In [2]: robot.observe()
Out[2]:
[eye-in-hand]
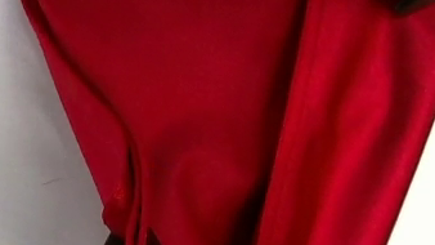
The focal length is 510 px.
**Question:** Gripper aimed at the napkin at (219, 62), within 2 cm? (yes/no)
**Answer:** No

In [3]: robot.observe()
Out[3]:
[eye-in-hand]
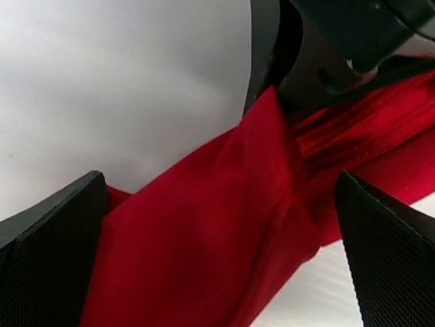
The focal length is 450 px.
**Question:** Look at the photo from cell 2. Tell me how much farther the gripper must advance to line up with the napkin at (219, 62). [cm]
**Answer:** Around 7.8 cm to go.

